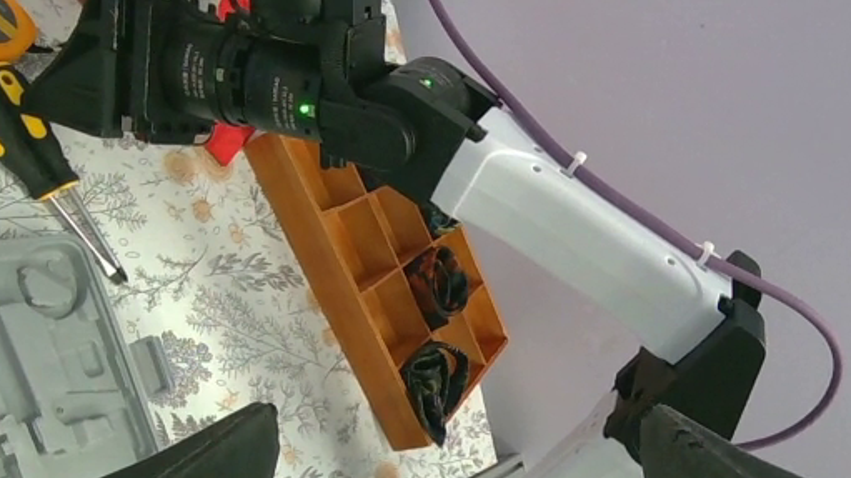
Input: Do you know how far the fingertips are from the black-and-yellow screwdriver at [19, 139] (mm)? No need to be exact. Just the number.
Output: 413
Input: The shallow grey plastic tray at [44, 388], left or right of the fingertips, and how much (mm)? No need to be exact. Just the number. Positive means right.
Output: -264
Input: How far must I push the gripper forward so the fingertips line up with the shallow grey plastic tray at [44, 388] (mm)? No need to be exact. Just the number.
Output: 151
